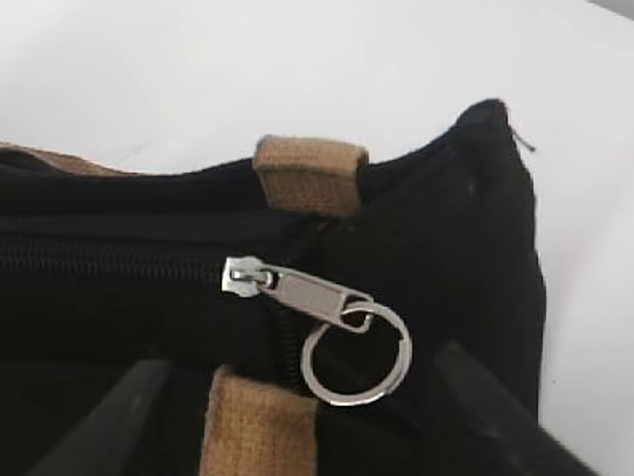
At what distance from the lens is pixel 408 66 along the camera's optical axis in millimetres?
408

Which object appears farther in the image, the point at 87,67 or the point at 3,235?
the point at 87,67

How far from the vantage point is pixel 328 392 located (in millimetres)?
167

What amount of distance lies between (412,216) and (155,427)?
0.096 m

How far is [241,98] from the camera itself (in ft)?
1.363

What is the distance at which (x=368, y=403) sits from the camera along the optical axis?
0.168m

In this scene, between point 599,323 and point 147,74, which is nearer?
point 599,323

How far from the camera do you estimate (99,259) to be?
181 mm

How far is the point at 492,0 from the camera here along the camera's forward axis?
0.419 m

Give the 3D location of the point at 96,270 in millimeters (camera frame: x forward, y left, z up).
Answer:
(180, 51, -8)

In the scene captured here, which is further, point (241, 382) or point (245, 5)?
point (245, 5)

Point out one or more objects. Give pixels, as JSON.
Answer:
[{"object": "ring", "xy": [353, 357]}]

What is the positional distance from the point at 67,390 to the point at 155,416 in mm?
92

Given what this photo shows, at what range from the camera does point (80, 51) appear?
0.447m

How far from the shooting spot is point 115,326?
7.00 inches

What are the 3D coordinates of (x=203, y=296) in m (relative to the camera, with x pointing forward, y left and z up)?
(0.171, 0.025, -0.013)

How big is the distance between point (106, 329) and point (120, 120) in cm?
26.3

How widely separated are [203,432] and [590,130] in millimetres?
278
